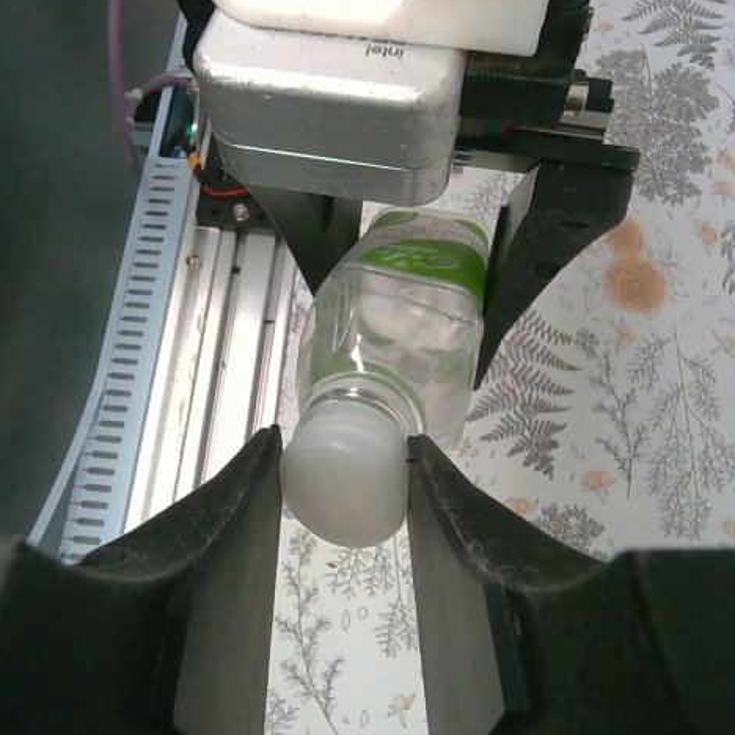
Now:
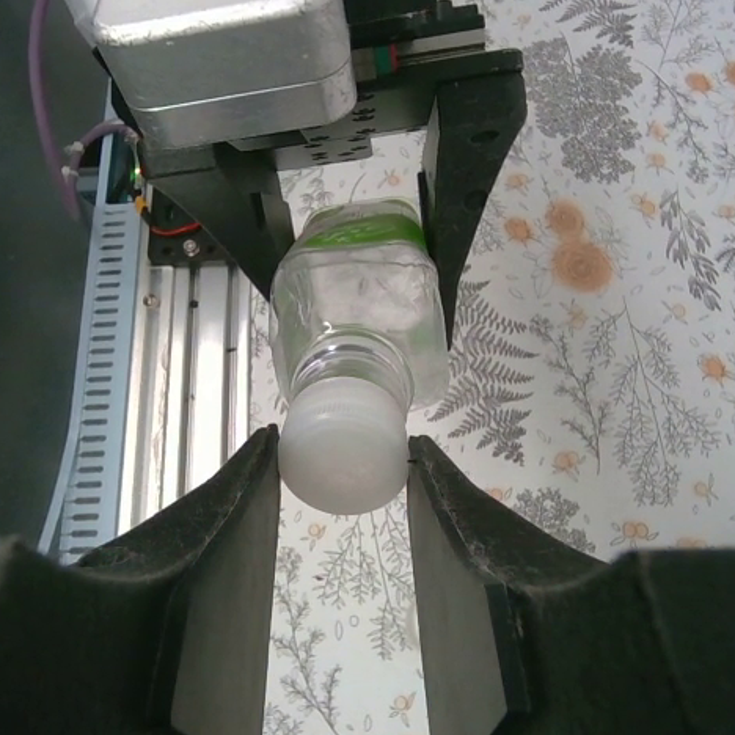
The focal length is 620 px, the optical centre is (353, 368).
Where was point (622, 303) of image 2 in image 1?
[672, 329]
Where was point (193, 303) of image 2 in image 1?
[236, 269]
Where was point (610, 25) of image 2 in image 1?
[692, 45]
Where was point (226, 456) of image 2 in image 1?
[248, 433]
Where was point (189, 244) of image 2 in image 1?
[239, 208]
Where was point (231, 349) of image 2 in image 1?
[269, 321]
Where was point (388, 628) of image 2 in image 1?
[396, 626]
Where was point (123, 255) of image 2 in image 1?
[170, 210]
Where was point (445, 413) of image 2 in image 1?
[479, 416]
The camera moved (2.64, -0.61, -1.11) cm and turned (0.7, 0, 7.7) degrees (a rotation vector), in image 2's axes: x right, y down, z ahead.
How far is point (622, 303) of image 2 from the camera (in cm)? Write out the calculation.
In image 1: (672, 329)
Lens distortion: small
With the camera's turn undone = (672, 329) rotated by (-0.7, 0, -7.7) degrees = (664, 294)
Shift in x = 664 - 622 = 42 px
Pixels from centre = 664 - 353 = 311 px
Depth = (focal length * move right - pixels from centre * move ahead) / shift = (620 * 2.64 - 311 * (-1.11)) / 42 = (1636.8 - (-345.21)) / 42 = 1982.01 / 42 = 47.2 cm
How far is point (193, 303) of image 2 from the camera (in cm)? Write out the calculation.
In image 1: (236, 269)
Lens distortion: small
With the camera's turn undone = (236, 269) rotated by (-0.7, 0, -7.7) degrees = (225, 293)
Shift in x = 225 - 193 = 32 px
Pixels from centre = 225 - 353 = -128 px
Depth = (focal length * move right - pixels from centre * move ahead) / shift = (620 * 2.64 - (-128) * (-1.11)) / 32 = (1636.8 - 142.08) / 32 = 1494.72 / 32 = 46.7 cm
